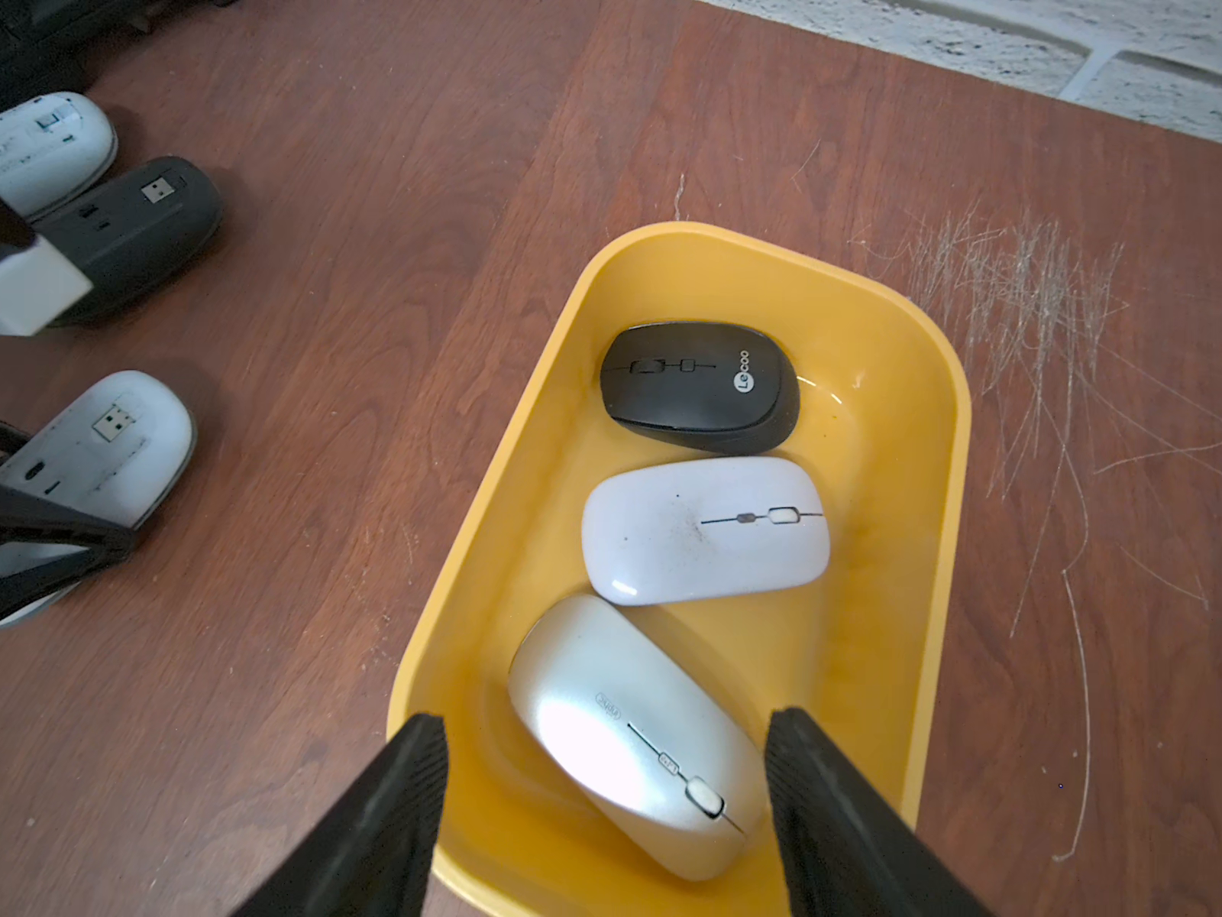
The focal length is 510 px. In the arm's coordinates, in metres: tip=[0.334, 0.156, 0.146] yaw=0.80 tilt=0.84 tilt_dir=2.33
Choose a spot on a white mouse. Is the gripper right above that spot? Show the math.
White mouse: at (703, 526)
Where the gripper would land: (600, 704)
Error right in the picture ≈ 0.044 m
Error up in the picture ≈ 0.065 m
Picture right, in the arm's axes = (cos(yaw), sin(yaw)) = (cos(0.80), sin(0.80)) = (0.697, 0.717)
Picture up, in the arm's axes = (-sin(yaw), cos(yaw)) = (-0.717, 0.697)
Move = error right · picture right + error up · picture up = 0.044 · (0.697, 0.717) + 0.065 · (-0.717, 0.697) = (-0.016, 0.077) m
New position = tip + move = (0.334, 0.156) + (-0.016, 0.077) = (0.318, 0.233) m
Length of the move = √((-0.016)² + 0.077²) = 0.079 m
Lined up (within 0.02 m)? 0.079 ≥ 0.02, so no
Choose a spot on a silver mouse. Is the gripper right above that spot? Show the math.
Silver mouse: at (634, 731)
Where the gripper would land: (600, 704)
Error right in the picture ≈ 0.013 m
Error up in the picture ≈ -0.009 m
Picture right, in the arm's axes = (cos(yaw), sin(yaw)) = (cos(0.80), sin(0.80)) = (0.697, 0.717)
Picture up, in the arm's axes = (-sin(yaw), cos(yaw)) = (-0.717, 0.697)
Move = error right · picture right + error up · picture up = 0.013 · (0.697, 0.717) + (-0.009) · (-0.717, 0.697) = (0.016, 0.003) m
New position = tip + move = (0.334, 0.156) + (0.016, 0.003) = (0.350, 0.159) m
Length of the move = √(0.016² + 0.003²) = 0.016 m
Lined up (within 0.02 m)? 0.016 < 0.02, so yes
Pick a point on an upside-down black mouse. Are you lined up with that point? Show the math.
Upside-down black mouse: at (131, 229)
Where the gripper would land: (600, 704)
Error right in the picture ≈ -0.246 m
Error up in the picture ≈ 0.207 m
Picture right, in the arm's axes = (cos(yaw), sin(yaw)) = (cos(0.80), sin(0.80)) = (0.697, 0.717)
Picture up, in the arm's axes = (-sin(yaw), cos(yaw)) = (-0.717, 0.697)
Move = error right · picture right + error up · picture up = -0.246 · (0.697, 0.717) + 0.207 · (-0.717, 0.697) = (-0.320, -0.032) m
New position = tip + move = (0.334, 0.156) + (-0.320, -0.032) = (0.014, 0.124) m
Length of the move = √((-0.320)² + (-0.032)²) = 0.322 m
Lined up (within 0.02 m)? 0.322 ≥ 0.02, so no
